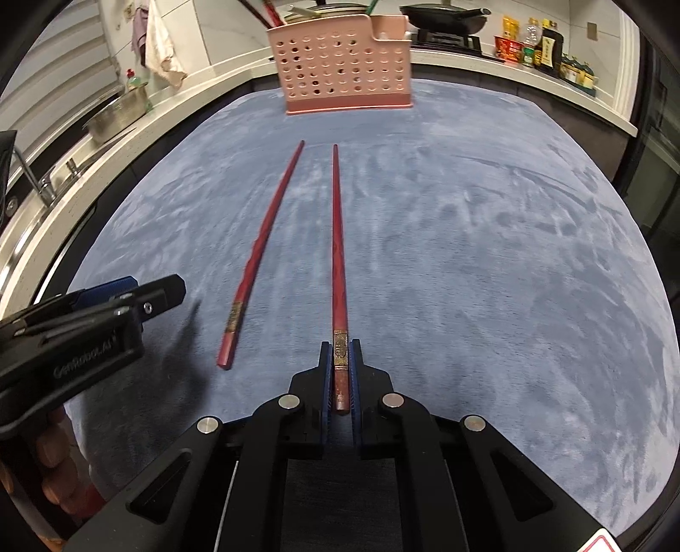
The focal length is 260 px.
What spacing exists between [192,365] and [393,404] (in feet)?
0.398

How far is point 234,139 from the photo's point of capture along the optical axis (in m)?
0.309

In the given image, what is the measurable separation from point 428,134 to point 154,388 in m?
0.337

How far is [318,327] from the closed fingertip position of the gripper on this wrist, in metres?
0.022

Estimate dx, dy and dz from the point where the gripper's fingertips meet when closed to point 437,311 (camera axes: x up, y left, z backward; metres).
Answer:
(0.023, -0.050, -0.005)

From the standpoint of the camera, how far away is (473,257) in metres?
0.150

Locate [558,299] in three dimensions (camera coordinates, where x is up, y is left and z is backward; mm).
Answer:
(-9, -135, -124)

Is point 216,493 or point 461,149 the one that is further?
point 461,149

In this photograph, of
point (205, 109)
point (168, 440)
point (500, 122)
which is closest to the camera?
point (168, 440)

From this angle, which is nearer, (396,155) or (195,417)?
(195,417)

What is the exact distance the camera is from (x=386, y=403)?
75 mm

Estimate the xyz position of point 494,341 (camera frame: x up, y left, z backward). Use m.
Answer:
(-0.029, -0.080, -0.119)

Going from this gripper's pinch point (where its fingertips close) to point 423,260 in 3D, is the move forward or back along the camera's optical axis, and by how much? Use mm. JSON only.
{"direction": "forward", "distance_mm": 24}

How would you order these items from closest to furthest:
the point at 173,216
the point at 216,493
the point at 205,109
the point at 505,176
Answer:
1. the point at 216,493
2. the point at 505,176
3. the point at 173,216
4. the point at 205,109

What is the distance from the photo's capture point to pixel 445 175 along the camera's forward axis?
19.9 cm

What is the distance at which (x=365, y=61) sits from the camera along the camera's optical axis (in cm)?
24.6

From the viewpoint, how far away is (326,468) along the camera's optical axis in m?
0.098

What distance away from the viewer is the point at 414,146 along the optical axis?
0.232 metres

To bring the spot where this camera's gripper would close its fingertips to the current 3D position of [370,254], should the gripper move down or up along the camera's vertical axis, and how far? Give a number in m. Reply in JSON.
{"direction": "up", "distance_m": 0.056}

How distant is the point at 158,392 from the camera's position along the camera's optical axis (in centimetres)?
12.5

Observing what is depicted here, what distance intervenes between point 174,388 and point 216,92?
697mm

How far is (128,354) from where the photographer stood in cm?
7.1

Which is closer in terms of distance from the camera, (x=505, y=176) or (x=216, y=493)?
(x=216, y=493)

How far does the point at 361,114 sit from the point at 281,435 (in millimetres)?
359

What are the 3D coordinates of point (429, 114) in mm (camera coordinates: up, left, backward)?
(225, -115, -280)

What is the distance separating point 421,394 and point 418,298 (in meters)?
0.053

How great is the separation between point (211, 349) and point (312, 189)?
0.477ft
